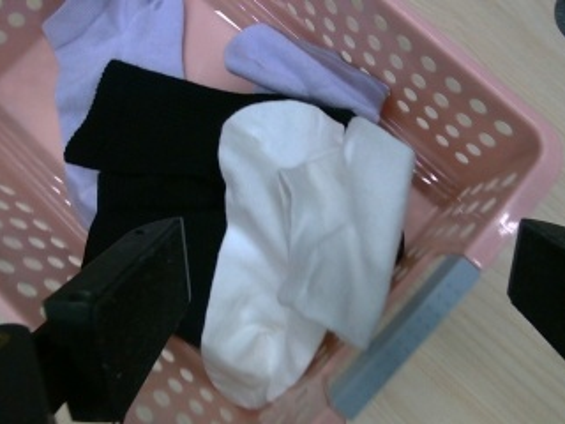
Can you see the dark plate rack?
No
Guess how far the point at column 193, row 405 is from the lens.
Roughly 7.7 in
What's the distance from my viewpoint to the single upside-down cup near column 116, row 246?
There isn't a single upside-down cup in this view.
